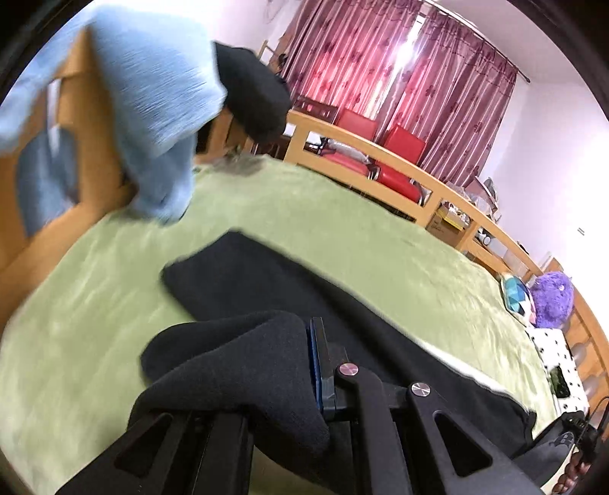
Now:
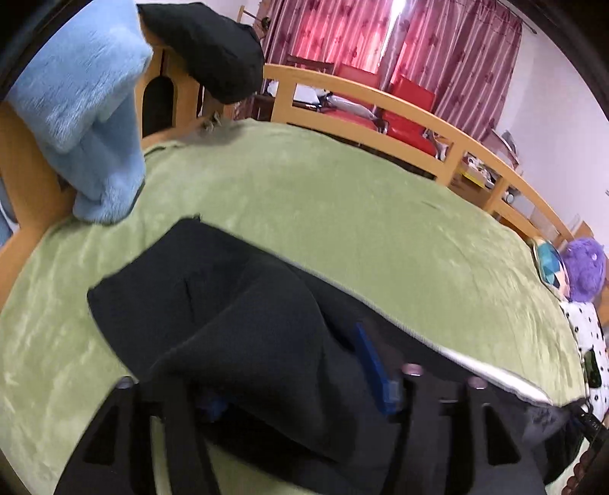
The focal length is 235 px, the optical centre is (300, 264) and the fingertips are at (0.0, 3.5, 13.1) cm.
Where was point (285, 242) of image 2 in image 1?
[301, 255]
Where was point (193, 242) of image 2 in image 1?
[242, 247]
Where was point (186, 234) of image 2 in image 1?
[236, 241]
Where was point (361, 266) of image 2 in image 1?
[353, 278]
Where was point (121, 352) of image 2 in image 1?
[192, 311]
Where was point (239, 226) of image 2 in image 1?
[270, 240]
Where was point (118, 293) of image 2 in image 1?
[190, 273]
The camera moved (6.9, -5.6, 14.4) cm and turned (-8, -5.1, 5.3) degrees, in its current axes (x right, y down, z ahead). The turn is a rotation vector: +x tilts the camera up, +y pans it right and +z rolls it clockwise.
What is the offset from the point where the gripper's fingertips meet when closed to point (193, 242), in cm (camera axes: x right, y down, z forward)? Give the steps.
In image 1: (242, 247)
Lens distortion: too large to triangulate
Estimated depth ≈ 29.9 cm
Right of the camera ≈ -14.7 cm
Down from the camera ≈ -3.0 cm
From the fingertips = (right, down, depth) − fingertips = (-14.7, -3.0, 29.9) − (0.0, 3.5, 13.1) = (-14.7, -6.5, 16.8) cm
Would the fingertips close on that exact spot? no
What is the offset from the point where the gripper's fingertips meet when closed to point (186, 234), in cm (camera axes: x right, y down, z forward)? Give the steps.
In image 1: (236, 241)
Lens distortion: too large to triangulate
Estimated depth ≈ 30.5 cm
Right of the camera ≈ -16.2 cm
Down from the camera ≈ -4.3 cm
From the fingertips = (right, down, depth) − fingertips = (-16.2, -4.3, 30.5) − (0.0, 3.5, 13.1) = (-16.2, -7.8, 17.4) cm
Would the fingertips close on that exact spot? no
